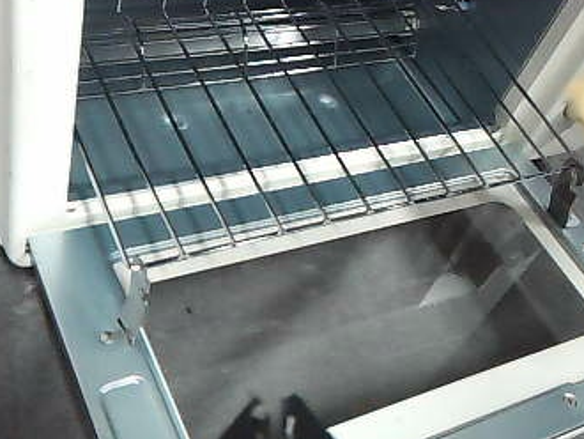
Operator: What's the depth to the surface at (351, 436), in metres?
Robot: 0.333 m.
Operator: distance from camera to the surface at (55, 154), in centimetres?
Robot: 31.1 cm.
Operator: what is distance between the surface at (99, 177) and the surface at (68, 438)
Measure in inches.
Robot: 5.3 in.
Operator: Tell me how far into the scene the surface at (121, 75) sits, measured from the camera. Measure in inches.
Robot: 18.5 in.
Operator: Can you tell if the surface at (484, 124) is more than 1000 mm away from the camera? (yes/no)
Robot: No.
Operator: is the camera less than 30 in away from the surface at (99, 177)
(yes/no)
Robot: Yes.
